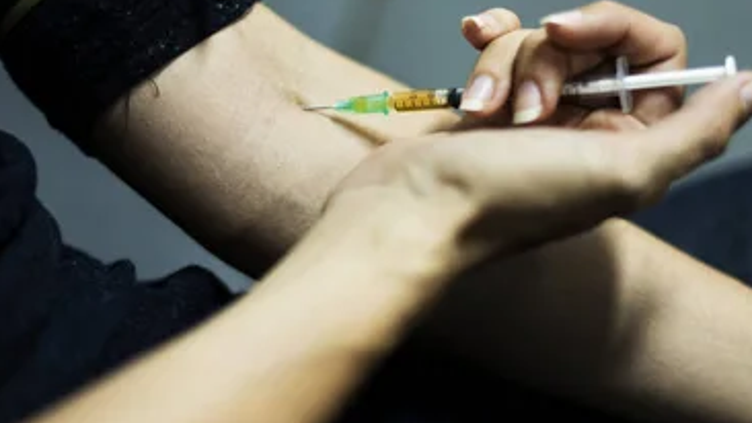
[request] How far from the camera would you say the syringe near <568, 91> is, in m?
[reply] 0.537
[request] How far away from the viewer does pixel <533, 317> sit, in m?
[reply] 0.557
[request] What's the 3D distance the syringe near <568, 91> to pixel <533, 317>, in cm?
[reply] 7.8
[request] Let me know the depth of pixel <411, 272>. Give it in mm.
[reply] 471
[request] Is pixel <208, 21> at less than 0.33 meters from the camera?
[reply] no
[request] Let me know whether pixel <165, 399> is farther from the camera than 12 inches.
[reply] yes
